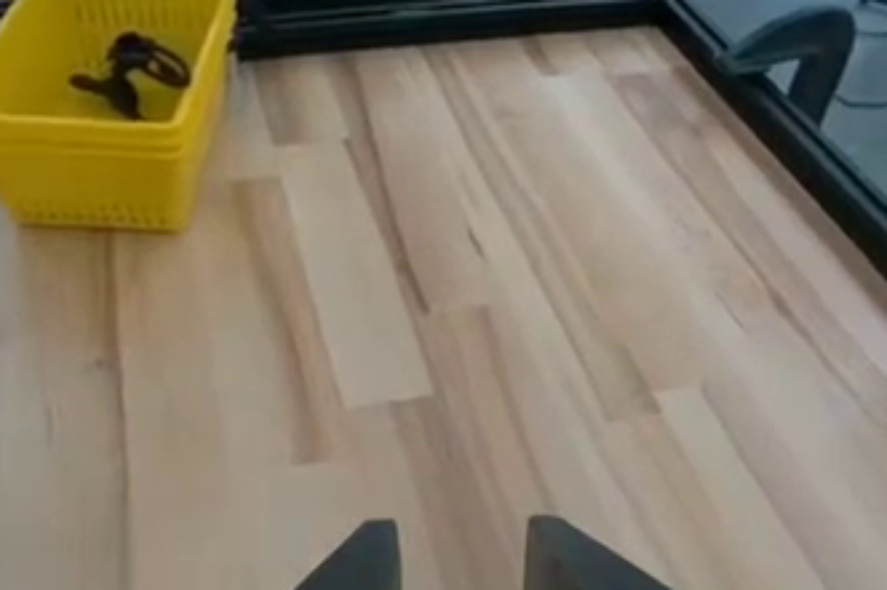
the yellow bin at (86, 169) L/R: left
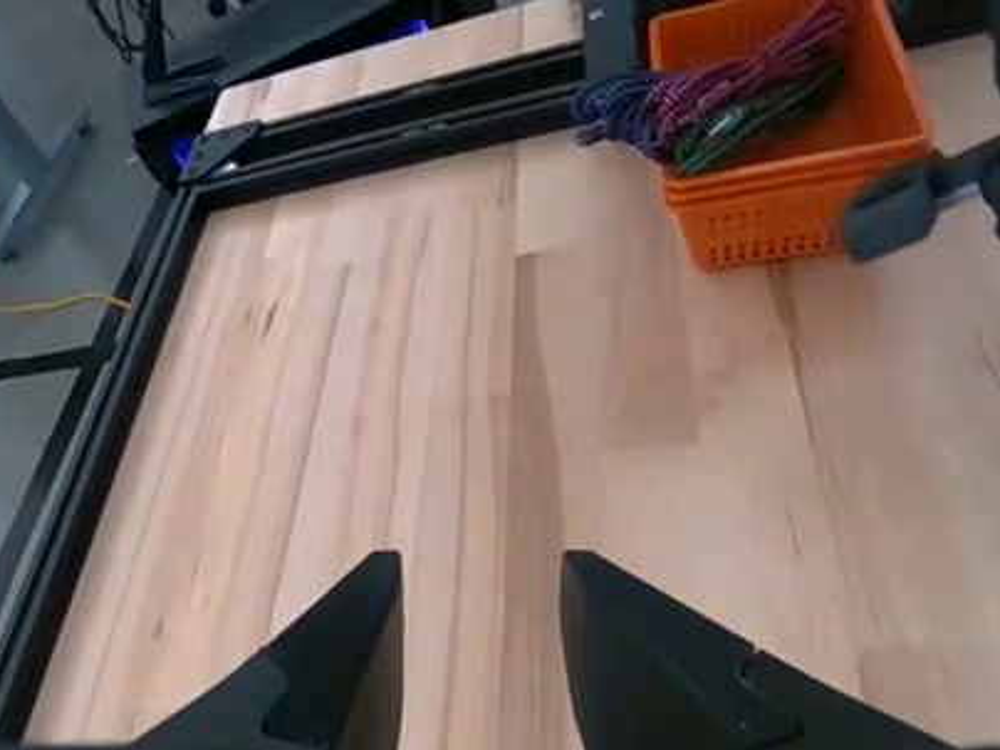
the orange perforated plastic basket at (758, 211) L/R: right
